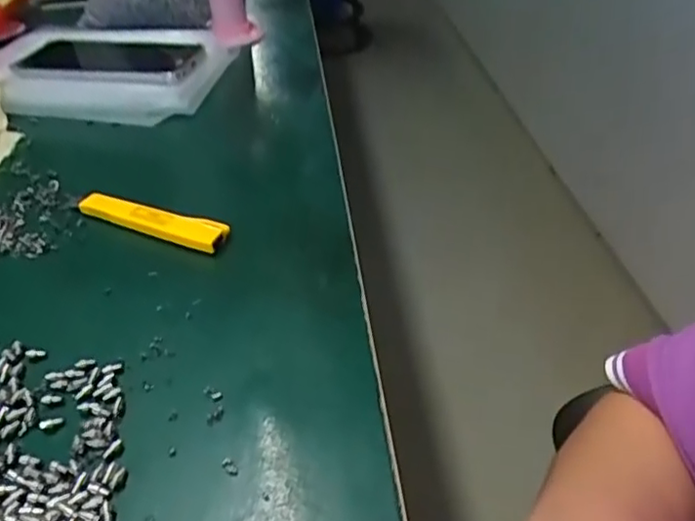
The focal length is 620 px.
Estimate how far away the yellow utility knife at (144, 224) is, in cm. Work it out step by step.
Edges: (77, 204), (222, 240)
Physical span parallel to the image plane ≈ 10.1 cm
Span in the image = √((222 - 77)² + (240 - 204)²) = 149 px
Depth = focal length × physical span / span in the image = 620 × 10.1 / 149 = 42.0 cm
